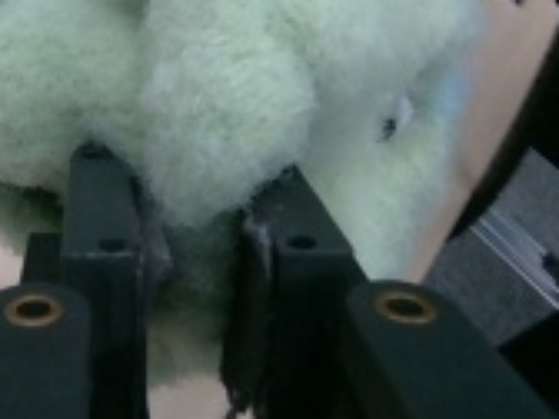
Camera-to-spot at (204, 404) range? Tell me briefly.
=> Roughly 24.6 centimetres.
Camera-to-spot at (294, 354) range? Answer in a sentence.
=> The camera is 7.7 centimetres from the spot at (294, 354).
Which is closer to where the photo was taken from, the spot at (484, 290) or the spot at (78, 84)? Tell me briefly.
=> Closer: the spot at (78, 84)
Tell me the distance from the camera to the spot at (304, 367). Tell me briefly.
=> Roughly 7.8 centimetres.
